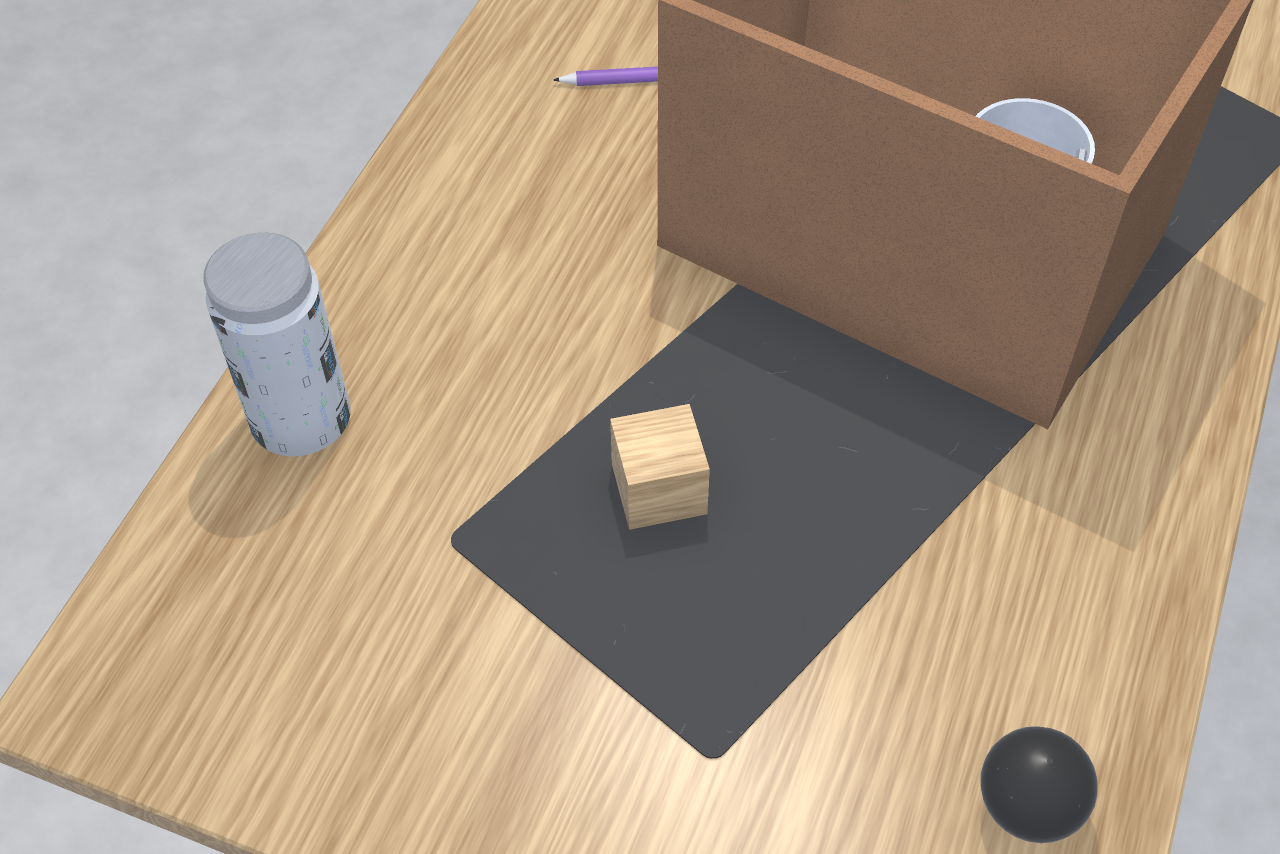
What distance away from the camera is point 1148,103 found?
105.7 cm

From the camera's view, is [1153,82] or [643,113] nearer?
[1153,82]

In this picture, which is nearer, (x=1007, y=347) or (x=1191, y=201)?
(x=1007, y=347)

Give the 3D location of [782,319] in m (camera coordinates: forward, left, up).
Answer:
(1.102, -0.098, 0.074)

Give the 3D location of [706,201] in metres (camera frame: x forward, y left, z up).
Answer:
(1.074, -0.044, 0.151)

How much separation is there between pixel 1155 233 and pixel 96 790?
759 millimetres

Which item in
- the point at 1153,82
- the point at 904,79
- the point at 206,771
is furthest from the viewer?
the point at 904,79

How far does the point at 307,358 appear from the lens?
3.169 feet

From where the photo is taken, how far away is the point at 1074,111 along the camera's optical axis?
109.6 centimetres

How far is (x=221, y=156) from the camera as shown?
2.194 meters

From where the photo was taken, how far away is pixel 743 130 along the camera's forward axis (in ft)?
3.292

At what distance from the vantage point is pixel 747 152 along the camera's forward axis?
3.334ft

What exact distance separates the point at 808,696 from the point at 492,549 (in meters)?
0.214

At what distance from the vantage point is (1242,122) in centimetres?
121.0

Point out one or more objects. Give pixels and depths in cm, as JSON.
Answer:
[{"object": "block", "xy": [659, 466], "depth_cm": 97.1}, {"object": "jar", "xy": [277, 343], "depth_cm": 94.1}]

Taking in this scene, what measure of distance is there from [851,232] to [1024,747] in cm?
34.1

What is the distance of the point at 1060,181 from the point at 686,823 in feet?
1.352

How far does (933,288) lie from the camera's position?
101.1 centimetres
